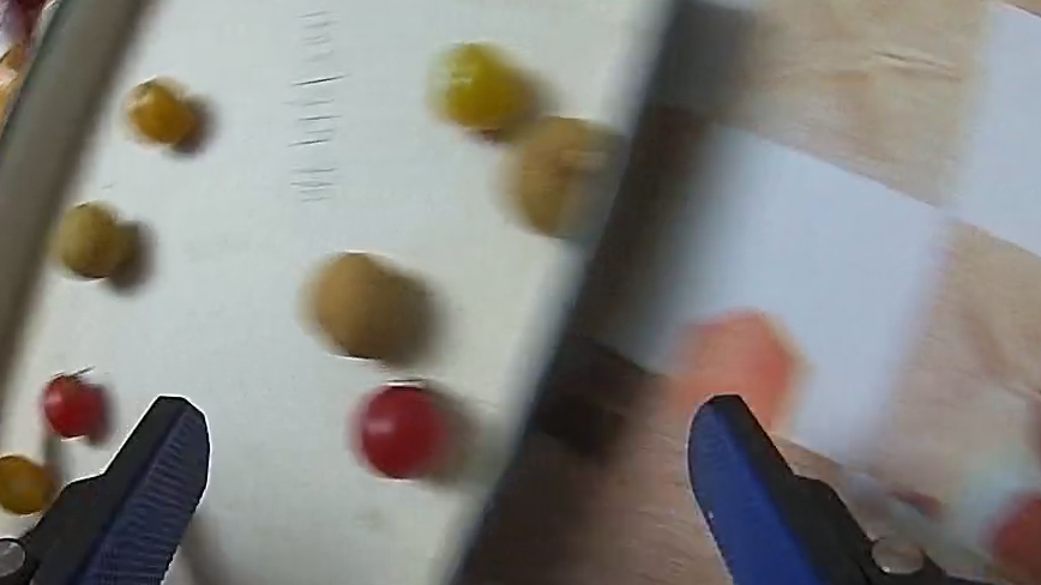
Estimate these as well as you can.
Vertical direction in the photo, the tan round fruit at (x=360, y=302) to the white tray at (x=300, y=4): up.
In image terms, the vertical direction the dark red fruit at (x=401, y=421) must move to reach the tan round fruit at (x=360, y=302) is up.
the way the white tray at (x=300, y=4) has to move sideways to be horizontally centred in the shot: right.
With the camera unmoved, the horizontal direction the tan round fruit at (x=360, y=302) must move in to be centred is right.
